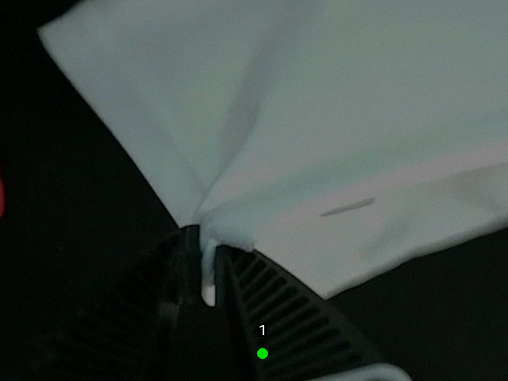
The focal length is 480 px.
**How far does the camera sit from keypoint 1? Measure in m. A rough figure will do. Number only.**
0.09

